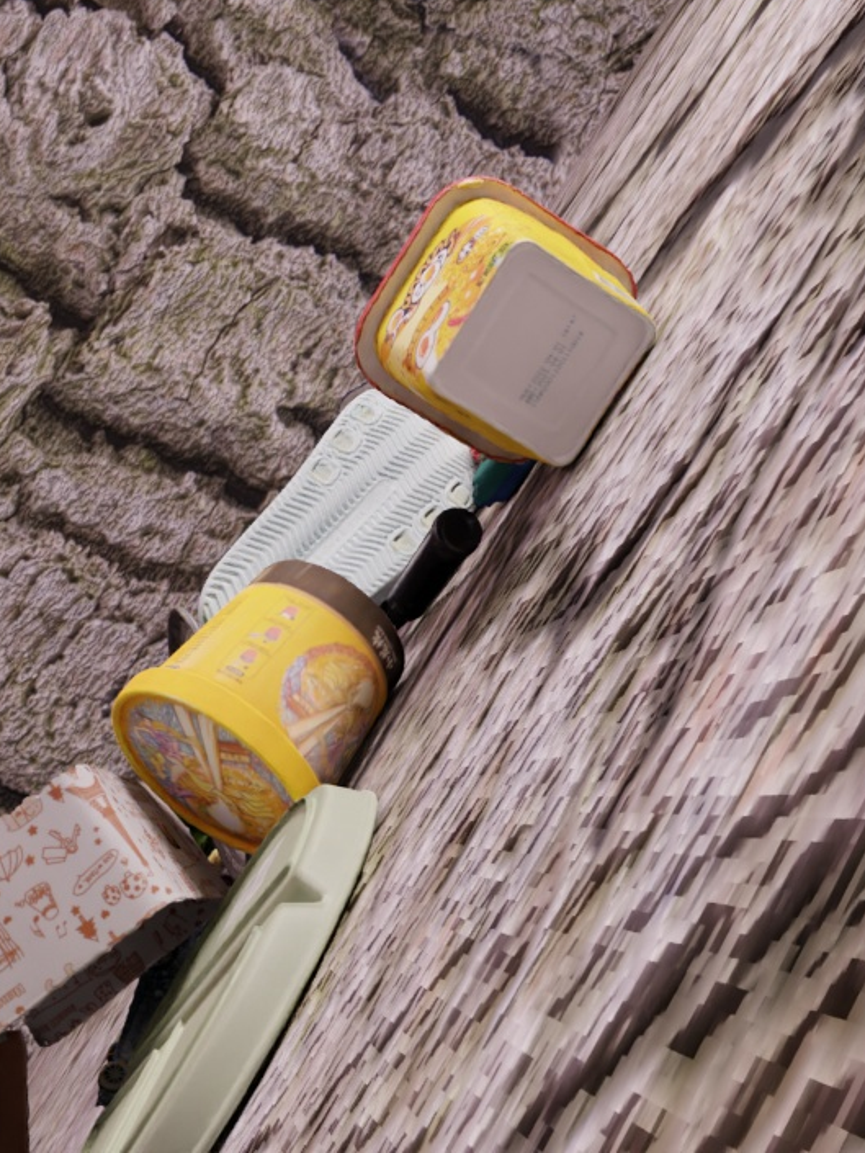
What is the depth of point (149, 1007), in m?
0.815
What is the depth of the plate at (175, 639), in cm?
93.4
